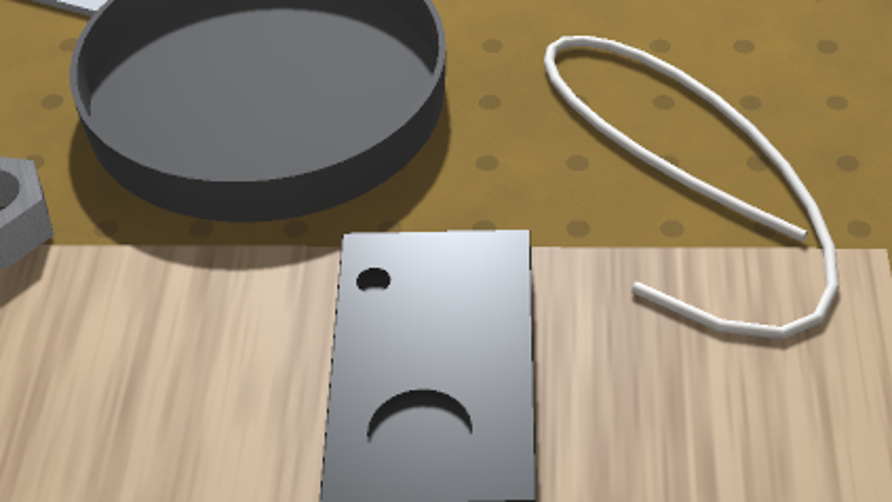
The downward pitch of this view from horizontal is 47°.
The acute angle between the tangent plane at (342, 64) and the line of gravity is 90°.
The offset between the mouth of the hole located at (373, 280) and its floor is 4mm.
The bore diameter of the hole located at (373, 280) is 10mm.
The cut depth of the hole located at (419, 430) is 3mm.
